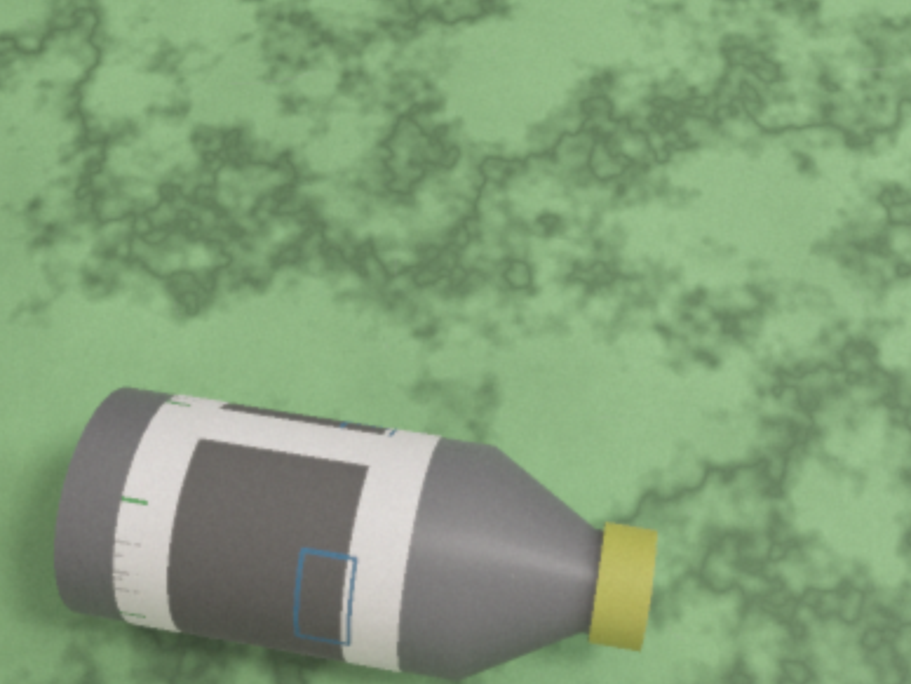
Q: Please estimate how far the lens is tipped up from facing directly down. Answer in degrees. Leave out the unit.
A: 23
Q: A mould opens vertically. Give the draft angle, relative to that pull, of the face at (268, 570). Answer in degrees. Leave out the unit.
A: 58
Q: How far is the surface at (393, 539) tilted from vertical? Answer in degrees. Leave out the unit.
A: 81
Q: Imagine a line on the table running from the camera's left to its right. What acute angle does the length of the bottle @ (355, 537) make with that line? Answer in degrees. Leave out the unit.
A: 11
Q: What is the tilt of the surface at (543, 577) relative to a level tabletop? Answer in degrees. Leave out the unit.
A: 34
